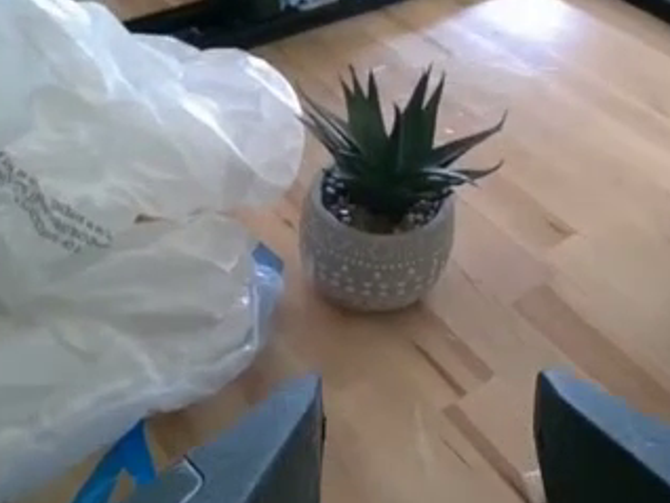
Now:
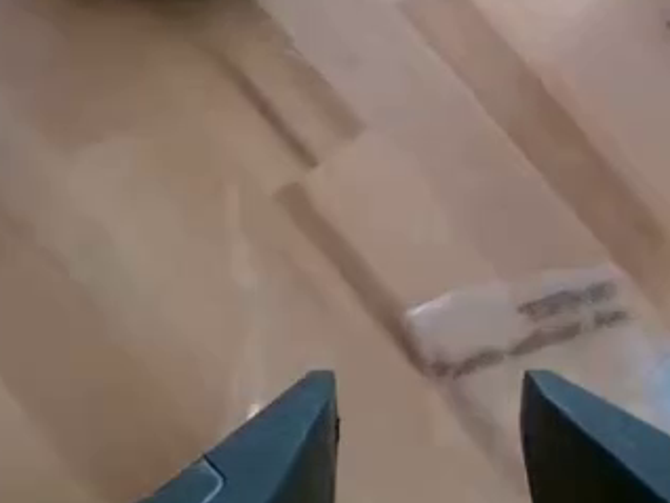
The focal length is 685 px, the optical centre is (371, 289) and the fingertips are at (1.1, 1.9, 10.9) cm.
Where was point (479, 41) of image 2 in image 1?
[565, 320]
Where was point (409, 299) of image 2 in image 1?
[522, 467]
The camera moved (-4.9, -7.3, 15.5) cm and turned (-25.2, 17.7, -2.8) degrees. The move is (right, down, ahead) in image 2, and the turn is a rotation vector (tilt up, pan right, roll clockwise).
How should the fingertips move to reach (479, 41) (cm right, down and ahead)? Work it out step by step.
Same point in image 1: (565, 320)
Lens distortion: small
Without the rotation = (565, 320) rotated by (25.2, -17.7, 2.8) degrees = (357, 11)
Parallax in x = 357 - 479 = -122 px
Pixels from centre = 357 - 371 = -14 px
Depth = (focal length · move right - pixels from centre · move ahead) / parallax = (685 · (-4.9) - (-14) · 15.5) / (-122) = (-3356.5 - (-217)) / (-122) = -3139.5 / (-122) = 25.7 cm
Right of the camera = (x - centre x) · depth / focal length = (479 - 371) · 25.7 / 685 = 4.1 cm
Down from the camera = (y - centre y) · depth / focal length = (41 - 289) · 25.7 / 685 = -9.3 cm
Offset = (right, down, depth) - fingertips = (4.1, -9.3, 25.7) - (1.1, 1.9, 10.9) = (3.0, -11.2, 14.8) cm
Between the fingers? no
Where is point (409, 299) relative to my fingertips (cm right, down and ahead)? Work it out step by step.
Same point in image 1: (522, 467)
Lens distortion: small
Without the rotation = (522, 467) rotated by (25.2, -17.7, 2.8) degrees = (303, 159)
Parallax in y = 159 - 299 = -140 px
Pixels from centre = 159 - 289 = -130 px
Depth = (focal length · move down - pixels from centre · move ahead) / parallax = (685 · (-7.3) - (-130) · 15.5) / (-140) = (-5000.5 - (-2015)) / (-140) = -2985.5 / (-140) = 21.3 cm
Right of the camera = (x - centre x) · depth / focal length = (409 - 371) · 21.3 / 685 = 1.2 cm
Down from the camera = (y - centre y) · depth / focal length = (299 - 289) · 21.3 / 685 = 0.3 cm
Offset = (right, down, depth) - fingertips = (1.2, 0.3, 21.3) - (1.1, 1.9, 10.9) = (0.1, -1.6, 10.4) cm
Between the fingers? no
